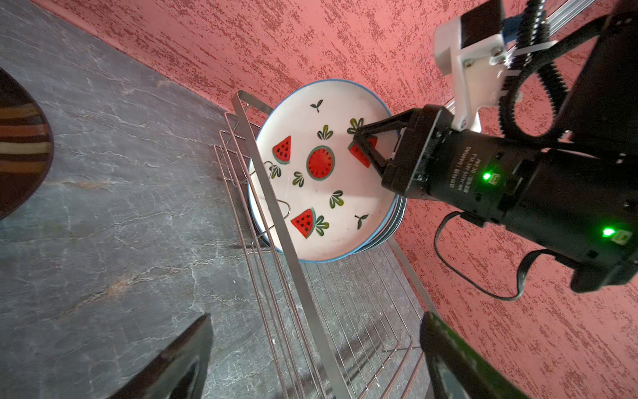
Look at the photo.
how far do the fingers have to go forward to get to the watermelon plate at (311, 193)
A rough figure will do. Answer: 8 in.
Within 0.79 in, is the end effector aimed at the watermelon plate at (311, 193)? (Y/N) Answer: N.
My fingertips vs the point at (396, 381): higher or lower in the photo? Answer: Higher.
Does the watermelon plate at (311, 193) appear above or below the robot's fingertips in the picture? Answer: Above.
